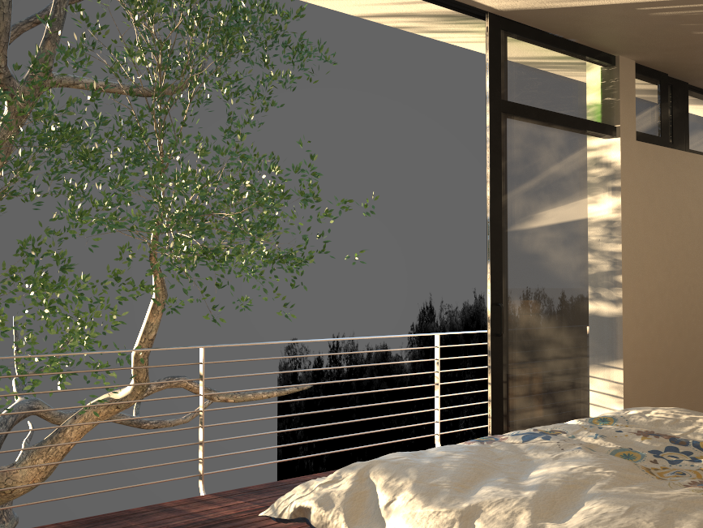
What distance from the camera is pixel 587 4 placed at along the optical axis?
3297mm

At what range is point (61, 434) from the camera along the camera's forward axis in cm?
965

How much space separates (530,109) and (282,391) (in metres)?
8.41

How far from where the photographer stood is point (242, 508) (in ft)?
11.5

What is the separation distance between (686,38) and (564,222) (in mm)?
1148

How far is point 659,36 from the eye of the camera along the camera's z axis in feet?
12.2

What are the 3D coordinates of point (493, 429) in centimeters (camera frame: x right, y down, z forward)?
(71, 83, 356)

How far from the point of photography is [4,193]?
6823 mm

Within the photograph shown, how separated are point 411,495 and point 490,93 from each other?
241 cm

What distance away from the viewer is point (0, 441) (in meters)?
10.8

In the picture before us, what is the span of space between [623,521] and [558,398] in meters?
2.54

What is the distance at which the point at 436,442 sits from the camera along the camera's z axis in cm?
476

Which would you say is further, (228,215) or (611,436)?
(228,215)

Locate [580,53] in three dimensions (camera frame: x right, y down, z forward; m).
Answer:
(1.32, -1.21, 4.05)

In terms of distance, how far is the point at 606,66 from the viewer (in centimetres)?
419

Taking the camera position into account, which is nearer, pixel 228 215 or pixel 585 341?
pixel 585 341

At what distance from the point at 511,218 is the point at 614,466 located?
2.03 meters

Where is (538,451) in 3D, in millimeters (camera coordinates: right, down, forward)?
(553, 554, 2085)

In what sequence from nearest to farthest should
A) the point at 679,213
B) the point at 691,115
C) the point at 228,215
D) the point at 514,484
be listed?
the point at 514,484 < the point at 679,213 < the point at 691,115 < the point at 228,215

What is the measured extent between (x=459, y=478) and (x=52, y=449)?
356 inches

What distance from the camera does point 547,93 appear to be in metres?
3.88

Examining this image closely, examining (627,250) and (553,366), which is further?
(627,250)

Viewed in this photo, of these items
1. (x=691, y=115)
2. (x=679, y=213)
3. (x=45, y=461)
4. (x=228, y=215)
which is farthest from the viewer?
(x=45, y=461)
